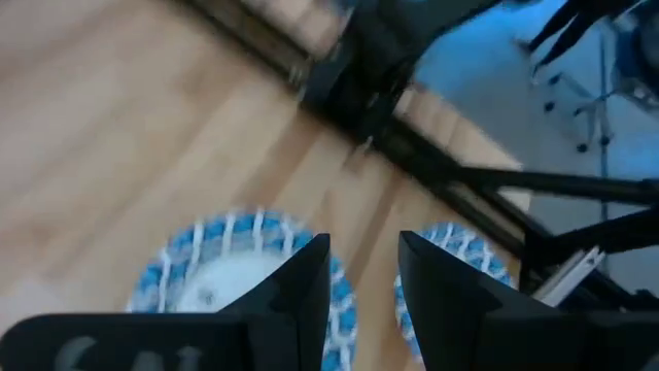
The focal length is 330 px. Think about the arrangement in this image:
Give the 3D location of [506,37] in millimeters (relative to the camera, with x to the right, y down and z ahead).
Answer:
(1357, -1186, 2587)

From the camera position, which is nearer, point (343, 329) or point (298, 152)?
point (343, 329)

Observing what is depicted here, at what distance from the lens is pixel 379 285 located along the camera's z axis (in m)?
0.392

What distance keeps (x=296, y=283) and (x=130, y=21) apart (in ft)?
1.479

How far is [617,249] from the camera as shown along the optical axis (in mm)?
408

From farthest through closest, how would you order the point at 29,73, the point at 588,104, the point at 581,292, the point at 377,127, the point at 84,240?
the point at 588,104
the point at 581,292
the point at 377,127
the point at 29,73
the point at 84,240

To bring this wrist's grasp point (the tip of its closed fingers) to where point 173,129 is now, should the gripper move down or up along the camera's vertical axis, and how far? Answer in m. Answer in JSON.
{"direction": "up", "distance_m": 0.084}

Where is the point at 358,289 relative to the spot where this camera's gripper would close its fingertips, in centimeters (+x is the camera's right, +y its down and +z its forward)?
(2.0, 9.4, 26.9)

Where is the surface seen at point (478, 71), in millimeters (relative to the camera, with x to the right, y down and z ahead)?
(971, -784, 2211)

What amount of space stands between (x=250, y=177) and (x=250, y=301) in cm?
32.5

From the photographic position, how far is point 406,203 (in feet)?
1.501

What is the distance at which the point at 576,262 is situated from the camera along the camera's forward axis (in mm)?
435

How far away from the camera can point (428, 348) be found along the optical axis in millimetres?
81

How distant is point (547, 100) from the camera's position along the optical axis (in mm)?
2454

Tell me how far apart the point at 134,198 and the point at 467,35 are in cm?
257.1

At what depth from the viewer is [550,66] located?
2692mm

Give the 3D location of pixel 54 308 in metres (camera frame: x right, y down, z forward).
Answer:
(-0.222, 0.095, 0.263)

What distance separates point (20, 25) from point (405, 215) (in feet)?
1.553

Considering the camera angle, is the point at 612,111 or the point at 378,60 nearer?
the point at 378,60

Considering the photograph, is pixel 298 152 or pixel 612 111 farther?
pixel 612 111

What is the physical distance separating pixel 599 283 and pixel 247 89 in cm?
61.2

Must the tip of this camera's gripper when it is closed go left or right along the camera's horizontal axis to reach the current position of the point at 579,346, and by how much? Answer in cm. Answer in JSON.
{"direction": "right", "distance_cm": 1.8}

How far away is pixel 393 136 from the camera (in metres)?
0.479

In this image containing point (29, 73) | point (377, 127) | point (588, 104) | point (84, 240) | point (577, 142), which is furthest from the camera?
point (588, 104)

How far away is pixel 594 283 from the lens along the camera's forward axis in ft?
1.722

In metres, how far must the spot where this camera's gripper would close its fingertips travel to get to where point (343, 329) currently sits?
0.213

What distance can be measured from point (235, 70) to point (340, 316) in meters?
0.322
